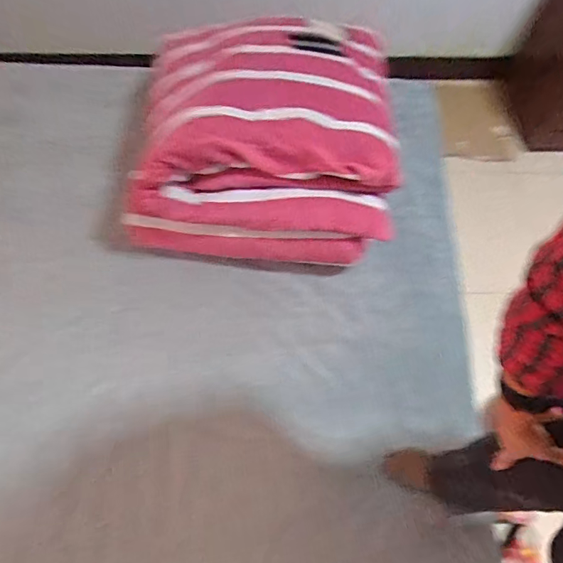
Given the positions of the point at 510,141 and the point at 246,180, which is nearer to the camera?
the point at 246,180

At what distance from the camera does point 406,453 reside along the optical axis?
96.8cm

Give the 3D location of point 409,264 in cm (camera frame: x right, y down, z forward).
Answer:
(34.2, -4.5, 110.9)

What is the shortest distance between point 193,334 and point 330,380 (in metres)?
0.363

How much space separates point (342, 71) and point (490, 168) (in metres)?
1.049

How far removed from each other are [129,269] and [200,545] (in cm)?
69.5

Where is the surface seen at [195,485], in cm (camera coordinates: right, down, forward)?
(-19.2, 45.3, 92.4)

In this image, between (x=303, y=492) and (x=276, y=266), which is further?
(x=276, y=266)

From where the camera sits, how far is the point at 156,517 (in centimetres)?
88.9

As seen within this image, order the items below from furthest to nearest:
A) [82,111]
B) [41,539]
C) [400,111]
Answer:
[400,111], [82,111], [41,539]

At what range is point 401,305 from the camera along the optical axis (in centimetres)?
109.9

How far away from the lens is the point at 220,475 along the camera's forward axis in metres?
0.935

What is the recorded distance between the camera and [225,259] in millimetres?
1116

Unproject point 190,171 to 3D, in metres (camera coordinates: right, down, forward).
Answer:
(-0.195, -0.237, 0.895)

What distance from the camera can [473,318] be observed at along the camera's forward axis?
107.1 centimetres

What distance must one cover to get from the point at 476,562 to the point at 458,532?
0.060 metres

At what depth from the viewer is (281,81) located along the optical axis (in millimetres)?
891

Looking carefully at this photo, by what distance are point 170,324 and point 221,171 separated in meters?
0.418

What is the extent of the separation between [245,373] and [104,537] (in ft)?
1.451

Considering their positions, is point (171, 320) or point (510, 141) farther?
point (510, 141)

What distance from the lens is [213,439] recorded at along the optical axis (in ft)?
3.143

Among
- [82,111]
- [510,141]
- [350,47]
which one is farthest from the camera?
[510,141]

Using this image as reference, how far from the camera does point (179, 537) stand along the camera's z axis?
2.876 ft
